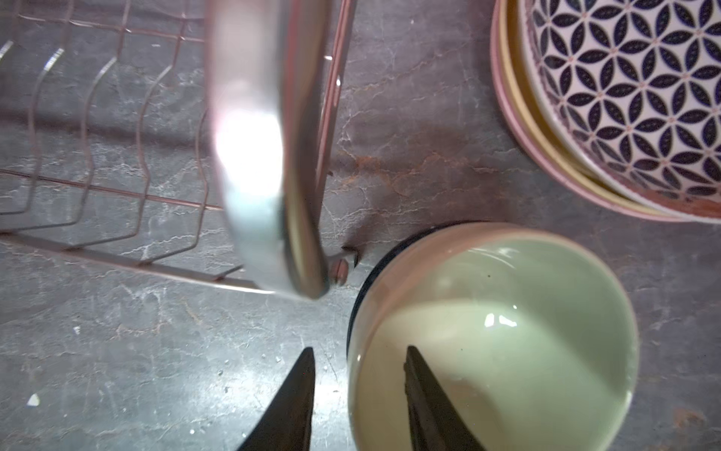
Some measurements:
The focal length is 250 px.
How much should the claw move across and up or down to aim at the black-and-white plate at x=624, y=61? Report lengths in cm. Tell me briefly.
Roughly 16.6 cm to the right and 9.8 cm up.

How far does the arm still need to advance before the fingertips are even with the black-and-white plate at x=624, y=61? Report lengths in cm. Tell me briefly.
It's 11.4 cm.

